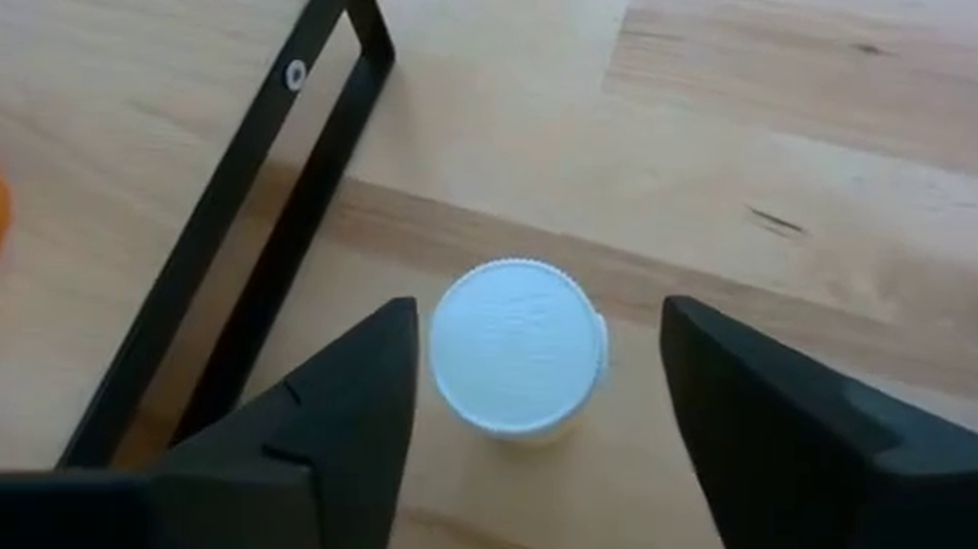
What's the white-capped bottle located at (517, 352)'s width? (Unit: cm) 2.7
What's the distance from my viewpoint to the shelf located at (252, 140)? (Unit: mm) 141
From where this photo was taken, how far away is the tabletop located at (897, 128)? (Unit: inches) 6.5
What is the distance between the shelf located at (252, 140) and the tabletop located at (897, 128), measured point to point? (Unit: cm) 15.8
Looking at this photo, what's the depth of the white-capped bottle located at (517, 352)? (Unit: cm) 9.7
